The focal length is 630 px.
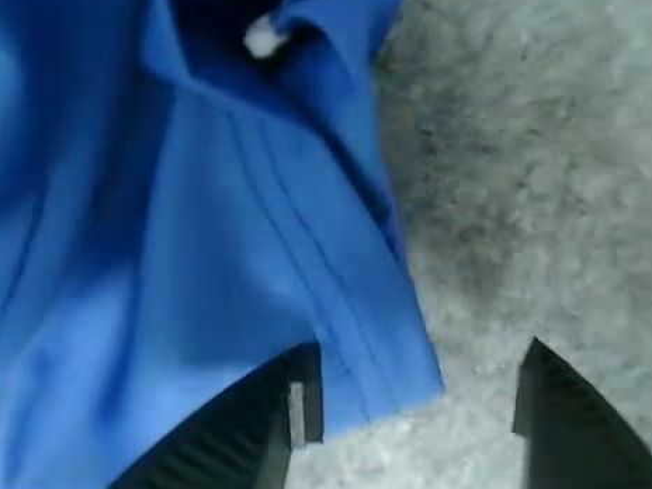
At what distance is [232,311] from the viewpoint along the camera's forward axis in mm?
114

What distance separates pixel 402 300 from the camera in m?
0.118

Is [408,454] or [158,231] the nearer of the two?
[158,231]

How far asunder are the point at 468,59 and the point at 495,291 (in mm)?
48

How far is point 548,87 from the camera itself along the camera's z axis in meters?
0.115

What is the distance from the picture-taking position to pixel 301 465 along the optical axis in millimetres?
149

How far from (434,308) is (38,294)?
75mm

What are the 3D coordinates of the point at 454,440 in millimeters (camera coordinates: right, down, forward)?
(30, 46, 147)

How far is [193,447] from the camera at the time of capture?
0.100 meters

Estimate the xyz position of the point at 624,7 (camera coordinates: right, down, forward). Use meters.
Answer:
(0.052, -0.041, 0.109)

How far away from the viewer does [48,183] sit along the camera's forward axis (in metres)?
0.103

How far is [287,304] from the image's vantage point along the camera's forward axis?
0.378ft

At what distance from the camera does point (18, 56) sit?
9.1cm

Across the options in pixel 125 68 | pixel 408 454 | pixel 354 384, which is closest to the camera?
pixel 125 68

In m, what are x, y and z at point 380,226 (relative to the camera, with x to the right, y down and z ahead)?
(0.010, -0.003, 0.113)

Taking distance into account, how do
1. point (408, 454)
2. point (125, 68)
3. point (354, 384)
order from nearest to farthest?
point (125, 68) < point (354, 384) < point (408, 454)

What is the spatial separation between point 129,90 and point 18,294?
0.037m

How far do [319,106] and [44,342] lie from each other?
0.063 meters

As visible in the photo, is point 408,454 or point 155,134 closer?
point 155,134

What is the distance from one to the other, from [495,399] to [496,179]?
5.3 centimetres

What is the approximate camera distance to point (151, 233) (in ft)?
0.358

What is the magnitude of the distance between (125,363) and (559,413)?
7.6 cm
